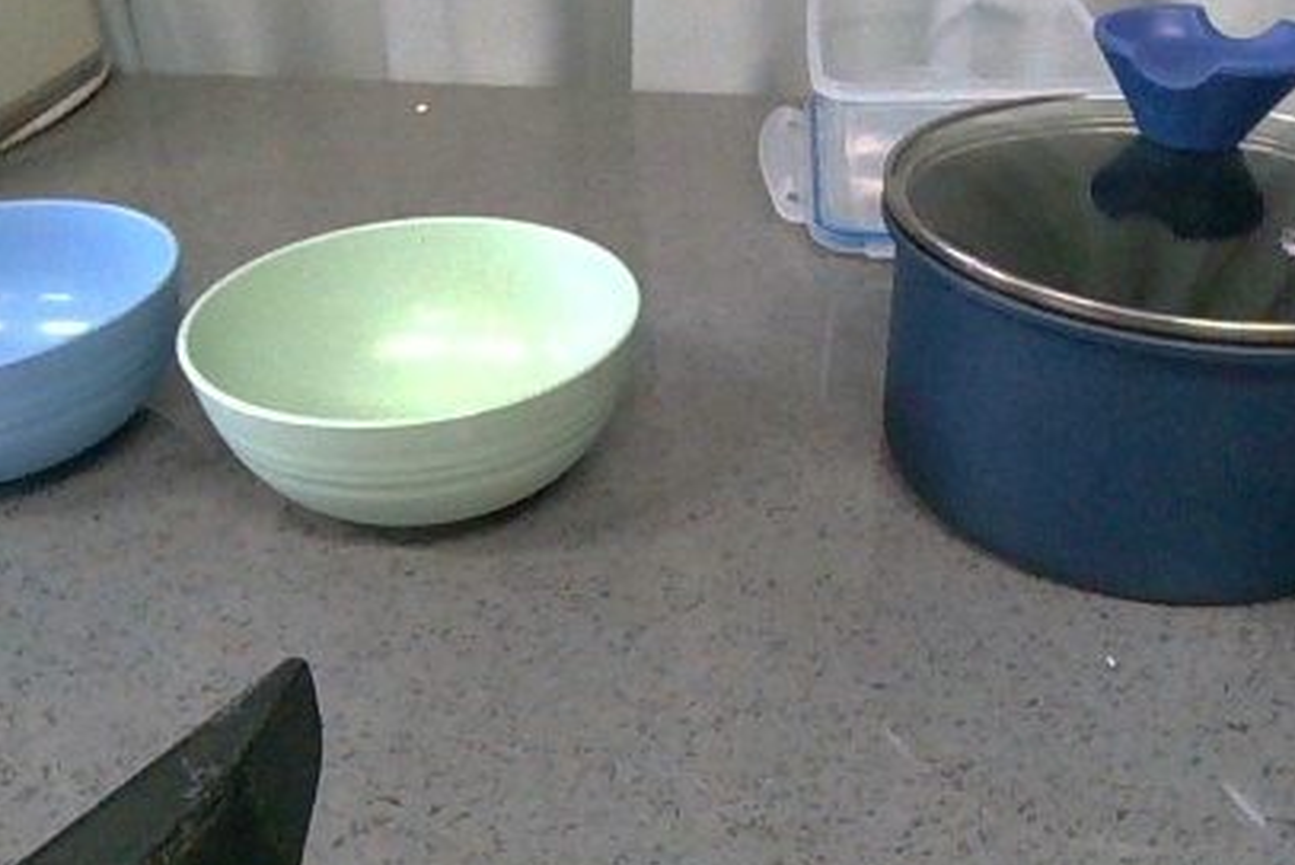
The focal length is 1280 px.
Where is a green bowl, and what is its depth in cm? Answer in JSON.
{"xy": [403, 371], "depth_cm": 43.4}
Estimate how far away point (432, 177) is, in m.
0.635
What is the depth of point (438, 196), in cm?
61.4
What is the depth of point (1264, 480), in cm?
31.9
